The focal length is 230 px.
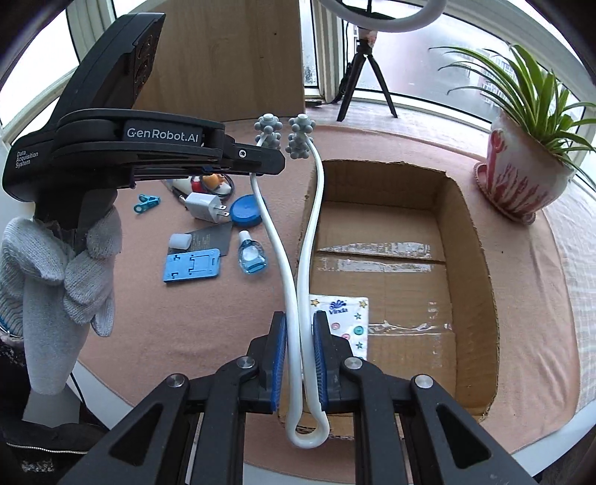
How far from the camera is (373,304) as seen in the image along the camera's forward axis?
0.679ft

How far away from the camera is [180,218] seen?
0.30 m

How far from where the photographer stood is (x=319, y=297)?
18.3 centimetres

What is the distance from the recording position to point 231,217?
0.27 m

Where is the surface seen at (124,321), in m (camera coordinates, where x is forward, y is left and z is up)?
(0.224, 0.223, -0.079)

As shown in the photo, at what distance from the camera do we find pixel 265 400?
62mm

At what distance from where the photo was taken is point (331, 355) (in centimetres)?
8.2

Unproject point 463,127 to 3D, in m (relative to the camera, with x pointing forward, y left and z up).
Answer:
(0.404, -0.416, 0.337)

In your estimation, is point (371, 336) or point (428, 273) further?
point (428, 273)

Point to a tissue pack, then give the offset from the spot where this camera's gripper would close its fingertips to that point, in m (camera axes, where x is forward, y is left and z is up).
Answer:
(346, 317), offset (0.042, -0.035, -0.008)

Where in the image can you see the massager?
(303, 274)

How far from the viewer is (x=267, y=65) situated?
34.4cm

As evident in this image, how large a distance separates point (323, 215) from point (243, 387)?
22.2cm

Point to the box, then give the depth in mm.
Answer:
(474, 240), 174 mm

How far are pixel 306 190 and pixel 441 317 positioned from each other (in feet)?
0.74

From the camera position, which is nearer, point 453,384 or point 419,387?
point 419,387

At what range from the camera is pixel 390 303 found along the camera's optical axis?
0.674ft

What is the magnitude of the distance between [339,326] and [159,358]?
192 mm

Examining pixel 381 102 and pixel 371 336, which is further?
pixel 381 102

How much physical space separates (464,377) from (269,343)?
184mm
